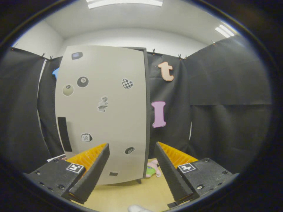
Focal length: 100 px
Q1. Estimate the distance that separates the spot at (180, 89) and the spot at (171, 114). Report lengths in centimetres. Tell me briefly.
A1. Close to 37.3 centimeters.

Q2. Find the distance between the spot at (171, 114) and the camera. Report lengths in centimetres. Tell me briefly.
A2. Depth: 101.9 centimeters.

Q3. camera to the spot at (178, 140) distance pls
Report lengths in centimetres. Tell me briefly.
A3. Around 103.4 centimeters.

